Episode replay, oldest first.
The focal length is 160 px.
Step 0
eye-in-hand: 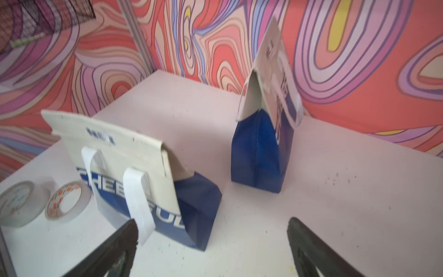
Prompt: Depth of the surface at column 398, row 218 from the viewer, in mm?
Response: Judging by eye, the surface at column 398, row 218 is 310 mm from the camera.

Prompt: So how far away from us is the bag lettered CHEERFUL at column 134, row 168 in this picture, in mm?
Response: In camera coordinates, the bag lettered CHEERFUL at column 134, row 168 has a depth of 175 mm.

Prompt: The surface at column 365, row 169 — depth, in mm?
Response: Seen from the camera, the surface at column 365, row 169 lies at a depth of 374 mm.

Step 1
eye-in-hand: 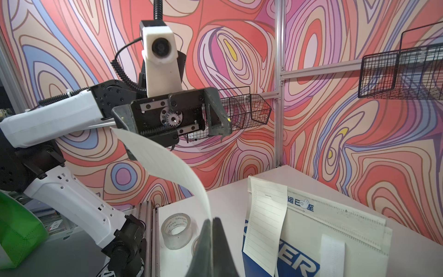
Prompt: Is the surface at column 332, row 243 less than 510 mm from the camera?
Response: yes

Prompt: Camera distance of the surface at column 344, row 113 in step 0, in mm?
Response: Judging by eye, the surface at column 344, row 113 in step 0 is 446 mm from the camera.

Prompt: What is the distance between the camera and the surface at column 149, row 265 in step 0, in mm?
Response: The surface at column 149, row 265 in step 0 lies at roughly 307 mm from the camera.

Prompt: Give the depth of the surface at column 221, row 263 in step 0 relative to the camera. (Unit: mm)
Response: The camera is separated from the surface at column 221, row 263 in step 0 by 297 mm.

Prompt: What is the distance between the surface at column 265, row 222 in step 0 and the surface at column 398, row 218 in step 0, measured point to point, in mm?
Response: Measured in 3D, the distance from the surface at column 265, row 222 in step 0 to the surface at column 398, row 218 in step 0 is 261 mm.

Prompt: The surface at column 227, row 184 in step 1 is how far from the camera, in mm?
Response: In camera coordinates, the surface at column 227, row 184 in step 1 has a depth of 856 mm.

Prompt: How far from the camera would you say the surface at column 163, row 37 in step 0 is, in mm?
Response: Seen from the camera, the surface at column 163, row 37 in step 0 lies at a depth of 661 mm.

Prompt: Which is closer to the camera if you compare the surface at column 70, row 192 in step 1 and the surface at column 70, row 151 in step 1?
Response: Of the surface at column 70, row 192 in step 1 and the surface at column 70, row 151 in step 1, the one in front from the camera's view is the surface at column 70, row 192 in step 1.

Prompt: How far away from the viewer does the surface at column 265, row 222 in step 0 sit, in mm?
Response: The estimated depth of the surface at column 265, row 222 in step 0 from the camera is 330 mm.

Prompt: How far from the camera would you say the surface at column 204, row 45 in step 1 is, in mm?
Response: The camera is separated from the surface at column 204, row 45 in step 1 by 673 mm.

